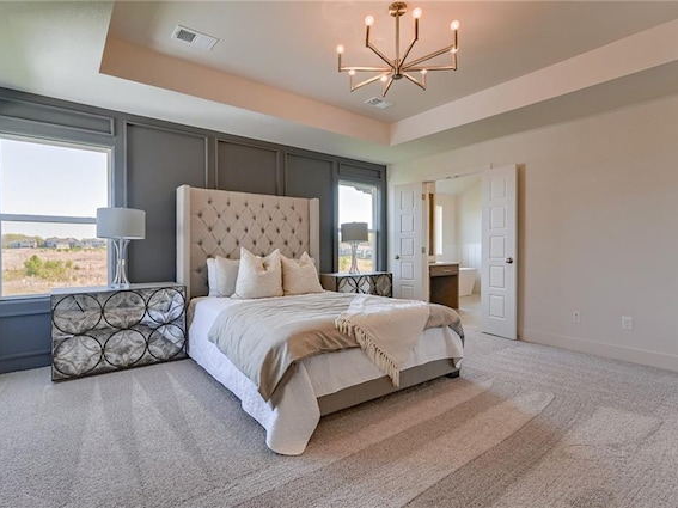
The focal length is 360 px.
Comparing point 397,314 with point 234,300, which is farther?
point 234,300

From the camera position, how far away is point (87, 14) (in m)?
2.11

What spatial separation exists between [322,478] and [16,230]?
136 inches

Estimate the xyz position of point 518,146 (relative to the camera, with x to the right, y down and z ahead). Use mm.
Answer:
(2157, -1300, 4503)

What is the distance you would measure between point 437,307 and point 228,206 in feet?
8.40

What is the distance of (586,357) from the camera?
12.4ft

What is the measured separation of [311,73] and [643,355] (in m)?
4.14

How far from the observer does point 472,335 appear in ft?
15.3

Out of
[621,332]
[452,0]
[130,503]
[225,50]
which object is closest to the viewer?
[130,503]

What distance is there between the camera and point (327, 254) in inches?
212

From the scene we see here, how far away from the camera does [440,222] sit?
9.20 meters

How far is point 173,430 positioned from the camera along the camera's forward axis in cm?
215

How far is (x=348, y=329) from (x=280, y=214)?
2.55 meters

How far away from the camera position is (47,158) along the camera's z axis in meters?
3.33

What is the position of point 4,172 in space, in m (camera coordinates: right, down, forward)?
(-3.01, -0.73, 3.11)

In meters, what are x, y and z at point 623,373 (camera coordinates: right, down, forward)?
(2.49, 1.05, 3.31)

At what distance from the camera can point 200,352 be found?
3.22m

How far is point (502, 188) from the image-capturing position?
4578 mm

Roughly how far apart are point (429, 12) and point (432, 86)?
119 centimetres

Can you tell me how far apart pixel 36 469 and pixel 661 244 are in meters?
4.97

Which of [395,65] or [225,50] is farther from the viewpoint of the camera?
[225,50]

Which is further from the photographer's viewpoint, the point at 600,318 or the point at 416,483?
the point at 600,318

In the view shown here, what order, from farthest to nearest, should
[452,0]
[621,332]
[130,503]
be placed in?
[621,332], [452,0], [130,503]
